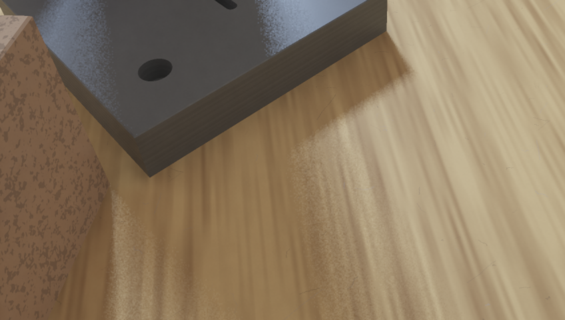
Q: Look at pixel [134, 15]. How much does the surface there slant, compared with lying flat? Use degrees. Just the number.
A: 0
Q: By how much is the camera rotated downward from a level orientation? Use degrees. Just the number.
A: 47
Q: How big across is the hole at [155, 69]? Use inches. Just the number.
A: 0.6
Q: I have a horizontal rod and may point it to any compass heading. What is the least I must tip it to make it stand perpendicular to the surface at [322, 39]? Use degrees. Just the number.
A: 0
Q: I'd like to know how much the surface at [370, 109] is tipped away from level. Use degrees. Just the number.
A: 0
